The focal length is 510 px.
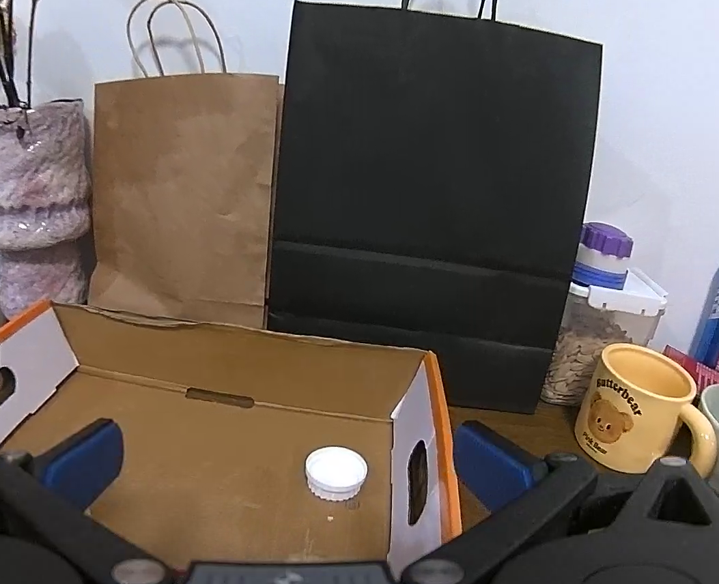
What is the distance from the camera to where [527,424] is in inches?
16.92

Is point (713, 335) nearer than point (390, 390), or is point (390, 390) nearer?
point (390, 390)

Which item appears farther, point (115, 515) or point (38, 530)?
point (115, 515)

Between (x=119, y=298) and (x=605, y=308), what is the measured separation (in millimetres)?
477

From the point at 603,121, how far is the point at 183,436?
497mm

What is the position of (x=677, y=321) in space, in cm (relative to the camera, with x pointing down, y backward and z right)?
(3.3, -53.7, 39.5)

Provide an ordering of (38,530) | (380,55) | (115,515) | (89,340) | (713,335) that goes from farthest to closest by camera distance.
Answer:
(713,335) → (89,340) → (380,55) → (115,515) → (38,530)

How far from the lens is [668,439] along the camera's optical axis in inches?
14.03

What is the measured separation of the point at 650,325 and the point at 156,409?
44.4 centimetres

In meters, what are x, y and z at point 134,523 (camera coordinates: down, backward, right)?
(0.145, -0.269, -0.136)

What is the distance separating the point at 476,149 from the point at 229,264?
0.808 feet

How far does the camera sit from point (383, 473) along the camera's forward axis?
35.1 cm

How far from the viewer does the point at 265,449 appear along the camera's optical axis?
360 mm

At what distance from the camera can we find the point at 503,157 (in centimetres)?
37.9

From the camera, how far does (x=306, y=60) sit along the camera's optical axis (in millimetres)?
369

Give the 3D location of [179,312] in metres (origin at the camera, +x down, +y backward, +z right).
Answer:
(0.020, -0.476, -0.175)

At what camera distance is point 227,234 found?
0.46 m

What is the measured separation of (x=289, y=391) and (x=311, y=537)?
5.56 inches

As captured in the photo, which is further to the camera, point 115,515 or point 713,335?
point 713,335

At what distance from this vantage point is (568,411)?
45.3 cm

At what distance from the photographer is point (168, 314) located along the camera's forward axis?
478 mm

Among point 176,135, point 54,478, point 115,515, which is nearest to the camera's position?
point 54,478

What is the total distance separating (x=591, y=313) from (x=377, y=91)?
26.3cm
